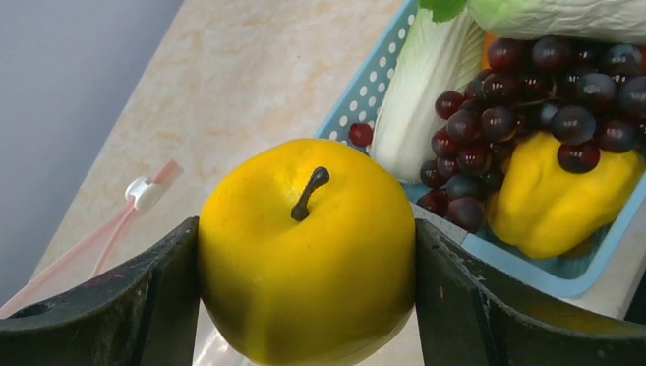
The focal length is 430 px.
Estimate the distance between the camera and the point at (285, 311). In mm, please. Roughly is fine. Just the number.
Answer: 110
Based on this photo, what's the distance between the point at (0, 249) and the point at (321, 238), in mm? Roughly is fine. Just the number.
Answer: 729
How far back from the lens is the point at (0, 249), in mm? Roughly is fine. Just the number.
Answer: 646
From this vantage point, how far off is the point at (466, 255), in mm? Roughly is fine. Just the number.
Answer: 110
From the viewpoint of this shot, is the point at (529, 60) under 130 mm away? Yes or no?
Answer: No
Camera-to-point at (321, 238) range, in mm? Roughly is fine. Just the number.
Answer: 115
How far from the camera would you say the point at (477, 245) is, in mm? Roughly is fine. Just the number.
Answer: 240
